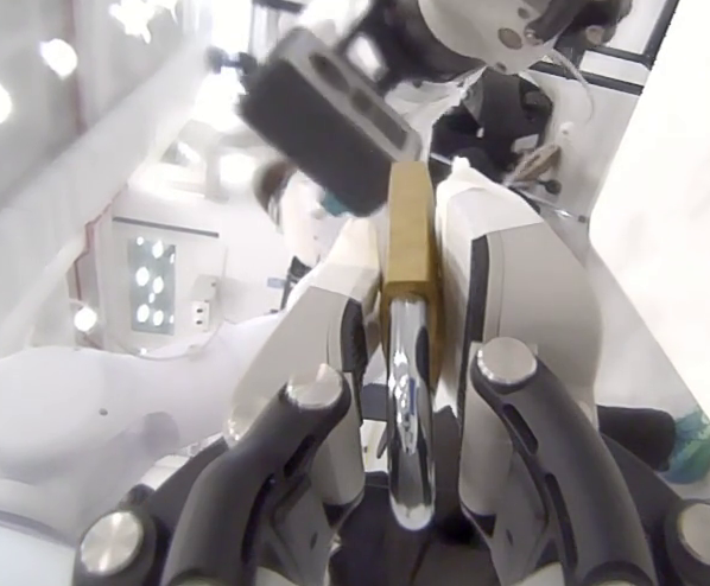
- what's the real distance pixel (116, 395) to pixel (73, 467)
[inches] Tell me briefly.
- 2.2 in or so.
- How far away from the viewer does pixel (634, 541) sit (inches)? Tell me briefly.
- Approximately 2.6 in.
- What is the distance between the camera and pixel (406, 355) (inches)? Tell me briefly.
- About 4.2 in from the camera.
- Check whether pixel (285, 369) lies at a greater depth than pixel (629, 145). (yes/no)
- No
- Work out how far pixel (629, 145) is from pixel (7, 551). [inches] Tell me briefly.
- ~22.9 in
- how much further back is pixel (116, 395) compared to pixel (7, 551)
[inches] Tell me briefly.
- Estimated 5.4 in.
